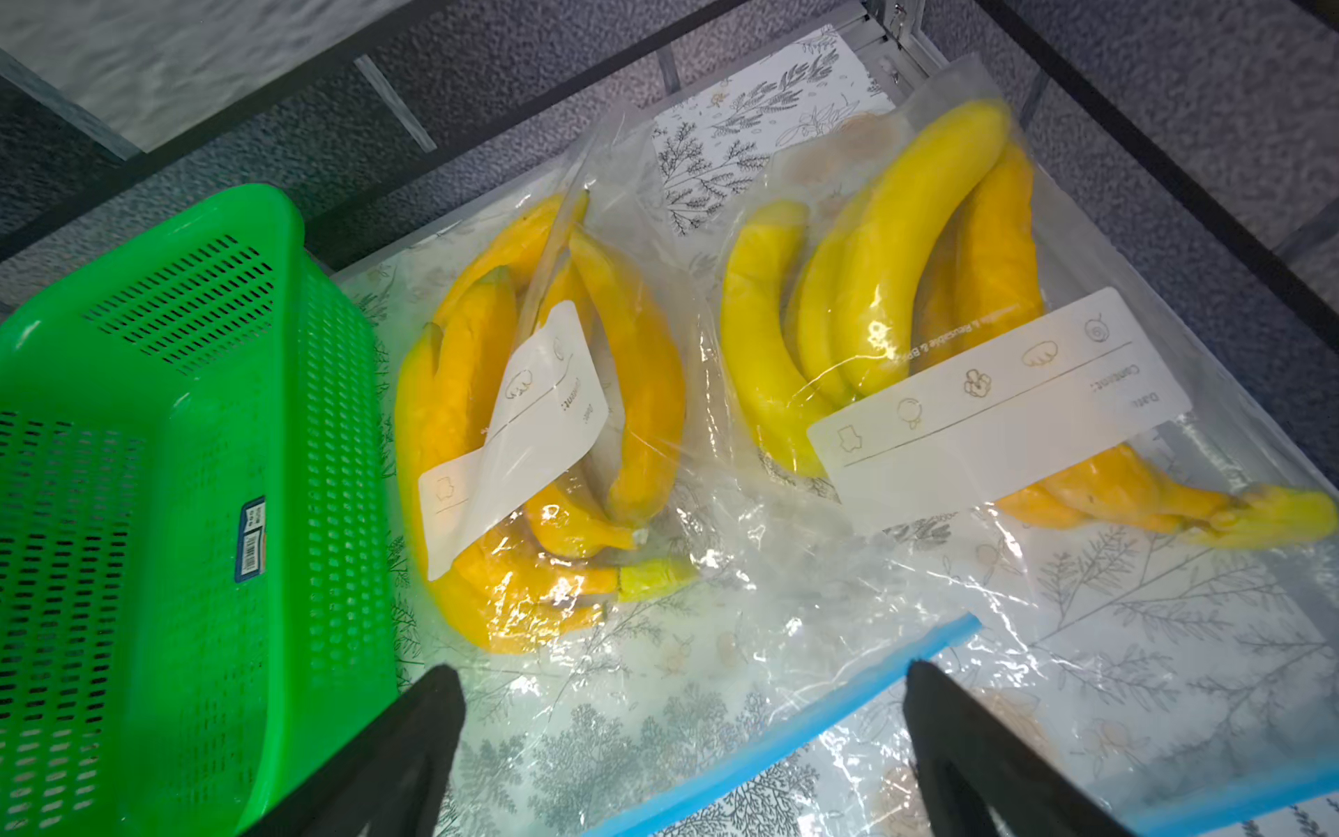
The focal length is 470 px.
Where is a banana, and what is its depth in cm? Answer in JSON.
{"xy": [950, 155], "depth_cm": 20.8}
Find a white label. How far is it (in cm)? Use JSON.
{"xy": [1043, 396], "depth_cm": 18.5}
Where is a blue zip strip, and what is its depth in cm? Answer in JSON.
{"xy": [797, 730], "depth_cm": 22.3}
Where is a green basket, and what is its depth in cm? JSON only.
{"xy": [188, 388], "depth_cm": 39.7}
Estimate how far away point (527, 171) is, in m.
0.393
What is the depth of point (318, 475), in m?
0.249
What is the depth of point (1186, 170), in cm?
25.4
